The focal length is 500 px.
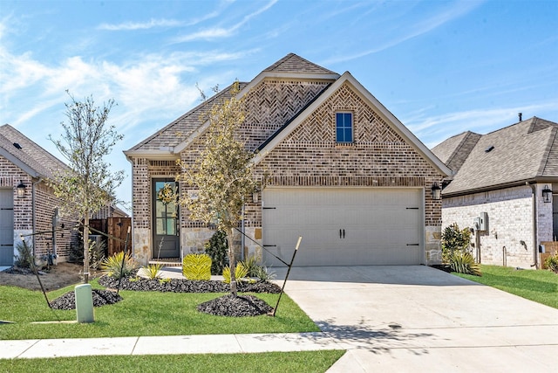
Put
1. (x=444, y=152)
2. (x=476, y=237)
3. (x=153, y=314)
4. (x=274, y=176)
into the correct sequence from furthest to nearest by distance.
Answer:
(x=444, y=152)
(x=476, y=237)
(x=274, y=176)
(x=153, y=314)

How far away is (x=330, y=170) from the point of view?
14258mm

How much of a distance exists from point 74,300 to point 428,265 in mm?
9690

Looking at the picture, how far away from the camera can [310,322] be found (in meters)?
8.12

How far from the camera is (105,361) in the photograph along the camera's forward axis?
5992 mm

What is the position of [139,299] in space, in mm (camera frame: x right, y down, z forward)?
(-2703, 2172, 9695)

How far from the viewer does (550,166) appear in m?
16.5

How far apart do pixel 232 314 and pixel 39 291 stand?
559 cm

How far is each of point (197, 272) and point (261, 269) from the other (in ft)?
5.16

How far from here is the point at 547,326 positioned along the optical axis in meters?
8.26

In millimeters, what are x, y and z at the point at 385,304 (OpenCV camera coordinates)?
(2075, 2286, 9750)

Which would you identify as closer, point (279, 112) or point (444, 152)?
point (279, 112)

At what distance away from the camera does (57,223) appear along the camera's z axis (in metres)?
17.4

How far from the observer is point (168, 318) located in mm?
8180

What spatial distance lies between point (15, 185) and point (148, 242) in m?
4.56

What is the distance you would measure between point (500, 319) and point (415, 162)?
6.71 m

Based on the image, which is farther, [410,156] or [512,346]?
[410,156]

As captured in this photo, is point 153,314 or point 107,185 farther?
point 107,185

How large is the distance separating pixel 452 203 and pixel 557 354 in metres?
14.9

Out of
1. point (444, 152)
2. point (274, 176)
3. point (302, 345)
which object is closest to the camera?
point (302, 345)

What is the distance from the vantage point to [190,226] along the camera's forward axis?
1420 centimetres

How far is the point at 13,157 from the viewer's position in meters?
15.3

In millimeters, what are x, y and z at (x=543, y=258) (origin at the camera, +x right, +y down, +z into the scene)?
(8402, 2270, 15938)
